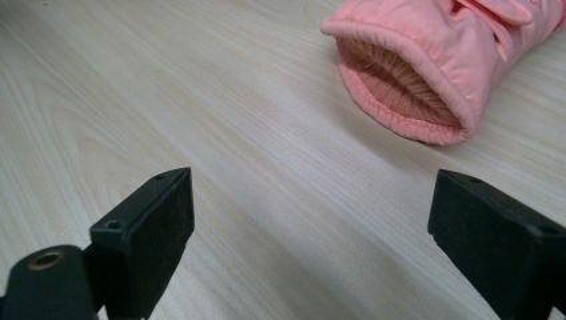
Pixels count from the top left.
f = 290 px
Estimate how far from the lens the pink glove @ column 427, row 60 is. Measure in millimetres. Roughly is fine. Leave out the unit.
114

Estimate how far from the lens pixel column 318, row 247 is. Measure in millimetres. Roughly is fine. Leave out the unit.
129

Estimate how far from the lens pixel column 469, row 178 is. Measure in millimetres. Roughly is fine. Leave out the unit.
82

Estimate how far from the lens pixel column 489, row 147 is. Measure in millimetres. Roughly is fine. Leave out the unit.
141

Estimate how far from the lens pixel column 483, row 83 is. Measure in millimetres. Roughly is fine. Leave out the unit.
120

Estimate how far from the lens pixel column 489, row 222 is. Measure in millimetres. Roughly is fine. Leave out the unit.
69

Say the depth of pixel column 130, row 224. Measure in millimetres. Roughly is fine. Leave out the unit.
61

At what distance from the camera does pixel column 154, row 196 appear (millimetres)? Roughly is fine. Leave out the unit.
73

